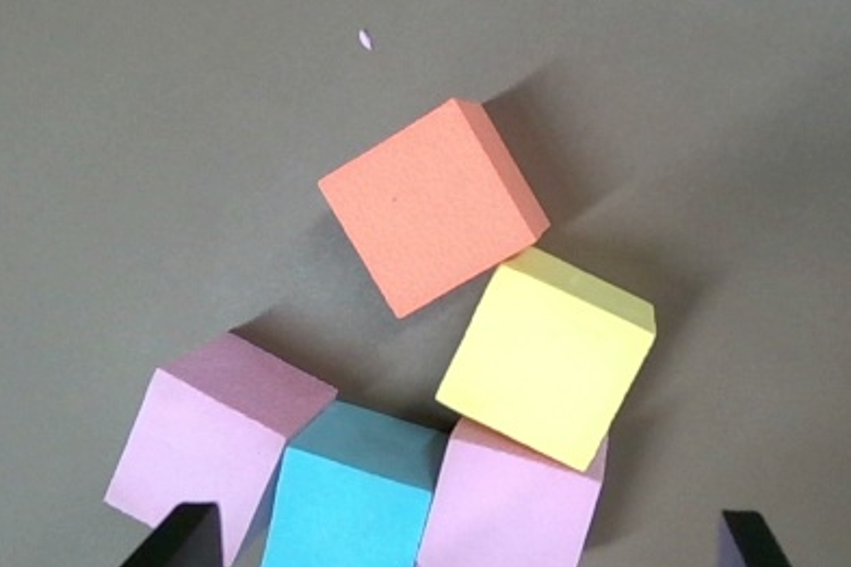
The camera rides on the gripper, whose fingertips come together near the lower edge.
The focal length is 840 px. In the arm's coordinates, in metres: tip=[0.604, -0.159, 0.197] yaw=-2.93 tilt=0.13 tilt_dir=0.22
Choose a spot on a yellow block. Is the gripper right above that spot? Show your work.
Yellow block: at (557, 340)
Spot straight below the gripper: (548, 371)
Gap right in the picture: about 0.003 m
Gap up in the picture: about 0.012 m
Picture right, in the arm's axes = (cos(yaw), sin(yaw)) = (cos(-2.93), sin(-2.93)) = (-0.978, -0.210)
Picture up, in the arm's axes = (-sin(yaw), cos(yaw)) = (0.210, -0.978)
Move = gap right * picture right + gap up * picture up = 0.003 * (-0.978, -0.210) + 0.012 * (0.210, -0.978) = (0.000, -0.012) m
Goal = tip + move = (0.604, -0.159) + (0.000, -0.012) = (0.604, -0.171) m
Length of the move = sqrt(0.000^2 + (-0.012)^2) = 0.012 m
Lined up (within 0.02 m)? 0.012 < 0.02, so yes
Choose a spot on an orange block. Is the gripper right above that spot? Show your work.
Orange block: at (434, 206)
Spot straight below the gripper: (548, 371)
Gap right in the picture: about -0.040 m
Gap up in the picture: about 0.061 m
Picture right, in the arm's axes = (cos(yaw), sin(yaw)) = (cos(-2.93), sin(-2.93)) = (-0.978, -0.210)
Picture up, in the arm's axes = (-sin(yaw), cos(yaw)) = (0.210, -0.978)
Move = gap right * picture right + gap up * picture up = -0.040 * (-0.978, -0.210) + 0.061 * (0.210, -0.978) = (0.052, -0.051) m
Goal = tip + move = (0.604, -0.159) + (0.052, -0.051) = (0.656, -0.210) m
Length of the move = sqrt(0.052^2 + (-0.051)^2) = 0.073 m
Lined up (within 0.02 m)? 0.073 >= 0.02, so no
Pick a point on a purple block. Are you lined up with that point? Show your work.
Purple block: at (221, 412)
Spot straight below the gripper: (548, 371)
Gap right in the picture: about -0.129 m
Gap up in the picture: about -0.019 m
Picture right, in the arm's axes = (cos(yaw), sin(yaw)) = (cos(-2.93), sin(-2.93)) = (-0.978, -0.210)
Picture up, in the arm's axes = (-sin(yaw), cos(yaw)) = (0.210, -0.978)
Move = gap right * picture right + gap up * picture up = -0.129 * (-0.978, -0.210) + (-0.019) * (0.210, -0.978) = (0.122, 0.046) m
Goal = tip + move = (0.604, -0.159) + (0.122, 0.046) = (0.726, -0.113) m
Length of the move = sqrt(0.122^2 + 0.046^2) = 0.130 m
Lined up (within 0.02 m)? 0.130 >= 0.02, so no
